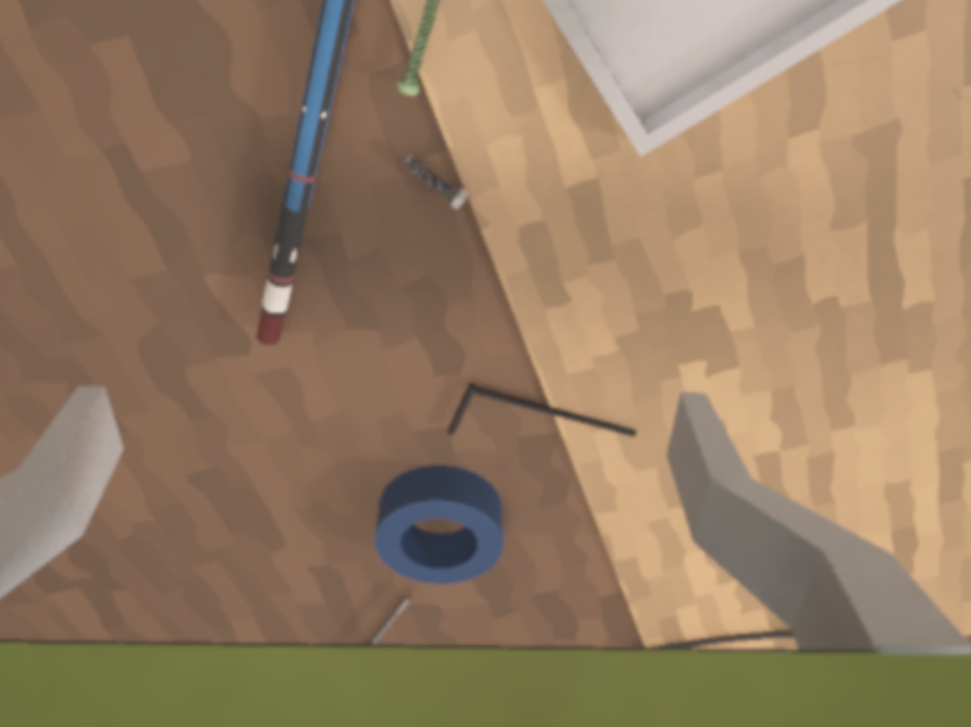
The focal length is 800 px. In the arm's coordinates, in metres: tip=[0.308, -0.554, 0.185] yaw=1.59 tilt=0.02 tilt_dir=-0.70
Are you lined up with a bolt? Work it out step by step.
Bolt: at (436, 183)
Where the gripper would land: (422, 156)
Error right in the image ≈ 0.004 m
Error up in the image ≈ -0.005 m
Image right, in the arm's axes = (cos(yaw), sin(yaw)) = (cos(1.59), sin(1.59)) = (-0.019, 1.000)
Image up, in the arm's axes = (-sin(yaw), cos(yaw)) = (-1.000, -0.019)
Move = error right * image right + error up * image up = 0.004 * (-0.019, 1.000) + (-0.005) * (-1.000, -0.019) = (0.005, 0.004) m
Goal = tip + move = (0.308, -0.554) + (0.005, 0.004) = (0.313, -0.550) m
Distance to move = sqrt(0.005^2 + 0.004^2) = 0.006 m
Lined up (within 0.02 m)? 0.006 < 0.02, so yes
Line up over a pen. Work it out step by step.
Pen: at (311, 135)
Where the gripper would land: (422, 156)
Error right in the image ≈ -0.033 m
Error up in the image ≈ 0.011 m
Image right, in the arm's axes = (cos(yaw), sin(yaw)) = (cos(1.59), sin(1.59)) = (-0.019, 1.000)
Image up, in the arm's axes = (-sin(yaw), cos(yaw)) = (-1.000, -0.019)
Move = error right * image right + error up * image up = -0.033 * (-0.019, 1.000) + 0.011 * (-1.000, -0.019) = (-0.010, -0.033) m
Goal = tip + move = (0.308, -0.554) + (-0.010, -0.033) = (0.298, -0.587) m
Distance to move = sqrt((-0.010)^2 + (-0.033)^2) = 0.034 m
Already lined up (within 0.02 m)? 0.034 >= 0.02, so no
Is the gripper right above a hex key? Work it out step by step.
Hex key: at (532, 406)
Where the gripper would land: (422, 156)
Error right in the image ≈ 0.040 m
Error up in the image ≈ -0.098 m
Image right, in the arm's axes = (cos(yaw), sin(yaw)) = (cos(1.59), sin(1.59)) = (-0.019, 1.000)
Image up, in the arm's axes = (-sin(yaw), cos(yaw)) = (-1.000, -0.019)
Move = error right * image right + error up * image up = 0.040 * (-0.019, 1.000) + (-0.098) * (-1.000, -0.019) = (0.097, 0.042) m
Goal = tip + move = (0.308, -0.554) + (0.097, 0.042) = (0.405, -0.512) m
Distance to move = sqrt(0.097^2 + 0.042^2) = 0.106 m
Lined up (within 0.02 m)? 0.106 >= 0.02, so no
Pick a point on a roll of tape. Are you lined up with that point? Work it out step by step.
Roll of tape: at (431, 548)
Where the gripper would land: (422, 156)
Error right in the image ≈ 0.004 m
Error up in the image ≈ -0.178 m
Image right, in the arm's axes = (cos(yaw), sin(yaw)) = (cos(1.59), sin(1.59)) = (-0.019, 1.000)
Image up, in the arm's axes = (-sin(yaw), cos(yaw)) = (-1.000, -0.019)
Move = error right * image right + error up * image up = 0.004 * (-0.019, 1.000) + (-0.178) * (-1.000, -0.019) = (0.178, 0.007) m
Goal = tip + move = (0.308, -0.554) + (0.178, 0.007) = (0.486, -0.547) m
Distance to move = sqrt(0.178^2 + 0.007^2) = 0.178 m
Lined up (within 0.02 m)? 0.178 >= 0.02, so no
